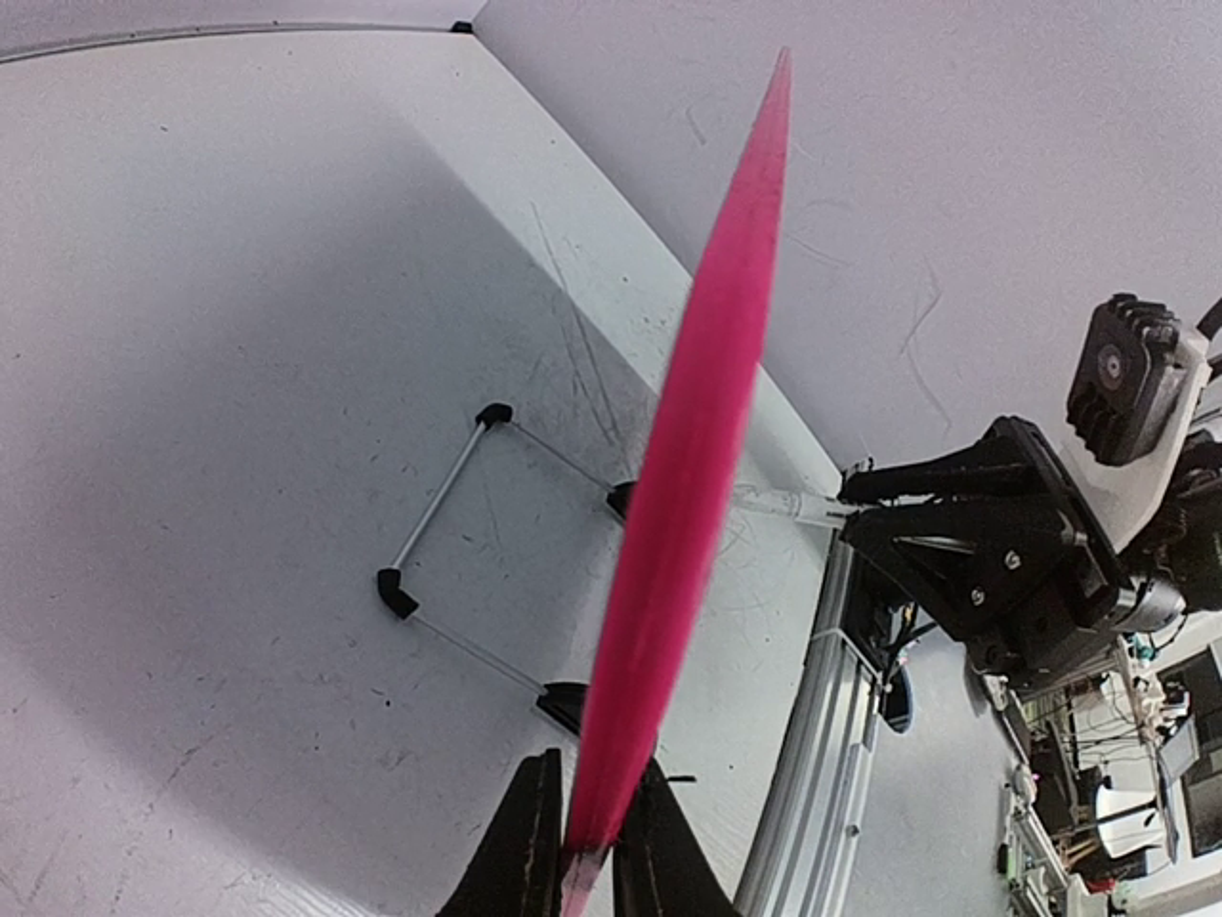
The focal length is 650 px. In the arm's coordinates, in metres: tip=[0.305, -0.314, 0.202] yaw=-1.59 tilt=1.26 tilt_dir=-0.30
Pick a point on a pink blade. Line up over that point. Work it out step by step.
Pink blade: at (680, 497)
Going straight down, the gripper lands at: (273, 821)
Offset right in the picture ≈ -0.042 m (measured parallel to the ground, though from here the point appears right of the landing spot)
Offset up in the picture ≈ 0.003 m
Picture right, in the arm's axes = (cos(yaw), sin(yaw)) = (cos(-1.59), sin(-1.59)) = (-0.019, -1.000)
Picture up, in the arm's axes = (-sin(yaw), cos(yaw)) = (1.000, -0.019)
Move = offset right × picture right + offset up × picture up = -0.042 × (-0.019, -1.000) + 0.003 × (1.000, -0.019) = (0.004, 0.042) m
Target = tip + move = (0.305, -0.314) + (0.004, 0.042) = (0.309, -0.272) m
Distance to move = √(0.004² + 0.042²) = 0.042 m
Lined up to begin with (within 0.02 m)? 0.042 ≥ 0.02, so no
